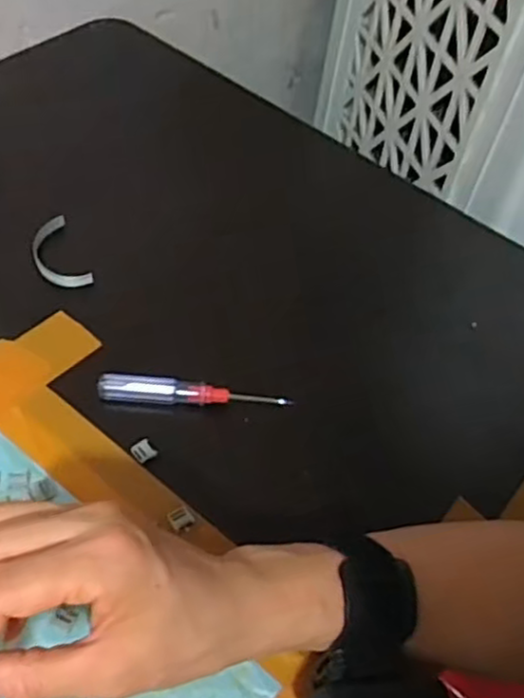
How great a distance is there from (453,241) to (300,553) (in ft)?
1.293

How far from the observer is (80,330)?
48.0 cm

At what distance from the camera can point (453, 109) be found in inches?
29.37

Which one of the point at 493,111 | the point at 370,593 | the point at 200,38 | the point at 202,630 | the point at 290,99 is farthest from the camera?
the point at 290,99

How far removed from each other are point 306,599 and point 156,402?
0.189m

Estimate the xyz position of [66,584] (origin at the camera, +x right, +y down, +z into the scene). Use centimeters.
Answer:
(-7.1, 8.6, 25.5)

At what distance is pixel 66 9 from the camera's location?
705 millimetres

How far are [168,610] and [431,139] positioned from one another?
0.661 m

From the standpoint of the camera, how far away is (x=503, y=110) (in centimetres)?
67.6

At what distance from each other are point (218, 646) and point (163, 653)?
2.4 centimetres

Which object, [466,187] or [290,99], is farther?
[290,99]

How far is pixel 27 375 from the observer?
449 mm

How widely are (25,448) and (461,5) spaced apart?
0.586 metres

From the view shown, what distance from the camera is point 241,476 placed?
1.442 ft

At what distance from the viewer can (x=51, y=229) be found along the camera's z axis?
529mm

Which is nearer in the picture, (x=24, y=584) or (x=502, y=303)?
(x=24, y=584)

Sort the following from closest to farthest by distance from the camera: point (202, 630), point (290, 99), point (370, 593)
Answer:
point (202, 630) → point (370, 593) → point (290, 99)

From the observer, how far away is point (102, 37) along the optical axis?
2.221ft

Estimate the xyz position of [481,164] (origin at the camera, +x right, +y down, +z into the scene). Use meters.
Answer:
(0.218, -0.183, 0.723)

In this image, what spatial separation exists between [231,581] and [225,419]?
170 mm

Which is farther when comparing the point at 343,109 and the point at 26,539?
the point at 343,109

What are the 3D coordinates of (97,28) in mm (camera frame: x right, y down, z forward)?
(-154, -297, 674)

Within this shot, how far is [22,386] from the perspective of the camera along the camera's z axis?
444 millimetres
